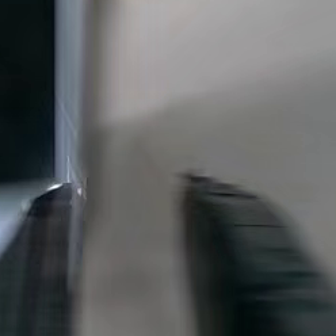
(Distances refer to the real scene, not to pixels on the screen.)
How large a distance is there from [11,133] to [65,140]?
0.042 ft

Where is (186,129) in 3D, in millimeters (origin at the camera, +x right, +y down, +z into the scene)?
(4, -9, 126)

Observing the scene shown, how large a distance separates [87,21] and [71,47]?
22mm

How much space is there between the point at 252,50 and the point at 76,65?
43mm

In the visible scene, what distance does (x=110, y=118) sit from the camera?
130 millimetres

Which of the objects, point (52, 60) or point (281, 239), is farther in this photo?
point (52, 60)

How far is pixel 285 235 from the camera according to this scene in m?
0.081

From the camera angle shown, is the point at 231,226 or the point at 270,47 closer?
the point at 231,226

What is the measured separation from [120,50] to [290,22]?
42 mm

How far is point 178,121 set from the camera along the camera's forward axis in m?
0.128

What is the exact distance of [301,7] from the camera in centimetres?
13.7

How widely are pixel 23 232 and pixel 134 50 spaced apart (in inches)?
2.87

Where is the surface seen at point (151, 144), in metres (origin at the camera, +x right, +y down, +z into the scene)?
(-0.004, -0.006, 0.126)

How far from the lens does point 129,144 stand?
0.414 feet

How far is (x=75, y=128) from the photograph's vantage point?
11.7 centimetres

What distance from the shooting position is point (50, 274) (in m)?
0.068

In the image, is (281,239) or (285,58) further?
(285,58)

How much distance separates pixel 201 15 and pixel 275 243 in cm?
7.8

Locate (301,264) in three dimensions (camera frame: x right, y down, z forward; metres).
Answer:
(0.017, 0.013, 0.075)

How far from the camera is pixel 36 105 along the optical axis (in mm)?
117

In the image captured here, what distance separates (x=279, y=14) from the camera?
5.36 inches
